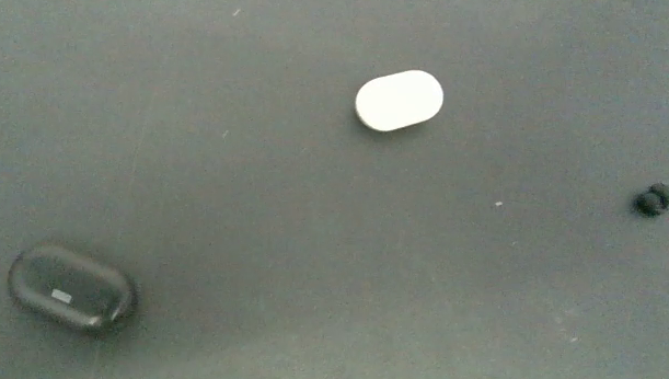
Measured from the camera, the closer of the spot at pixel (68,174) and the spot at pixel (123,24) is the spot at pixel (68,174).
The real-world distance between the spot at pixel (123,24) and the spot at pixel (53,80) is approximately 7 centimeters.
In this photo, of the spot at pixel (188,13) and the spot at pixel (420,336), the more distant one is the spot at pixel (188,13).
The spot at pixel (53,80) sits 30 centimeters from the camera.
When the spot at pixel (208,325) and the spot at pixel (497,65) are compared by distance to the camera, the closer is the spot at pixel (208,325).
